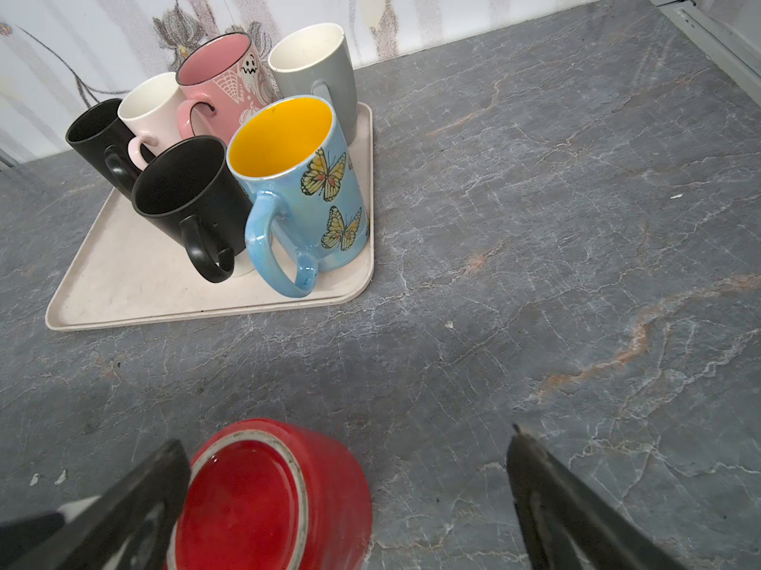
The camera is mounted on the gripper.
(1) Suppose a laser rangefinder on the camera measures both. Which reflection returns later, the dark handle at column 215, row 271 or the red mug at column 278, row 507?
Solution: the dark handle
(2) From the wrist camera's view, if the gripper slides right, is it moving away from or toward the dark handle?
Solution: away from
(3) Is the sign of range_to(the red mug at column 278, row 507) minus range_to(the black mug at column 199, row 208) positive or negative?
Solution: negative
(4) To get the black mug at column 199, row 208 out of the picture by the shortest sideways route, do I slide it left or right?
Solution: left
